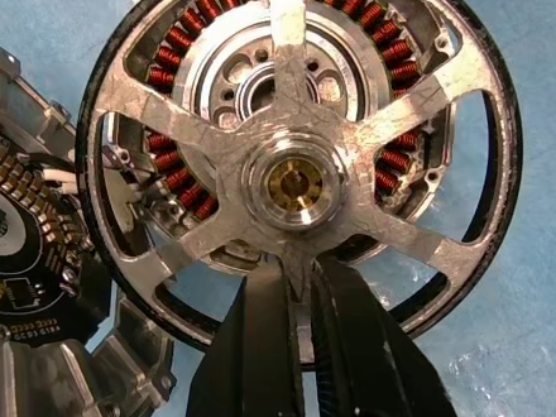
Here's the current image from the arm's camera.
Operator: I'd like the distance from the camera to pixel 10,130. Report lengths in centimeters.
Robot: 10.7
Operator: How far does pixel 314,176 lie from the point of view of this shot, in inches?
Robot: 3.6
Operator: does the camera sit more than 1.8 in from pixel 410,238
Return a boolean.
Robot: True
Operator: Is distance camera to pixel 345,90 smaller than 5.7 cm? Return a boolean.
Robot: False
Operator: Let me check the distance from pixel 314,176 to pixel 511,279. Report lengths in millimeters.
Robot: 100
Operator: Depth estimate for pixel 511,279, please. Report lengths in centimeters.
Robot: 16.1
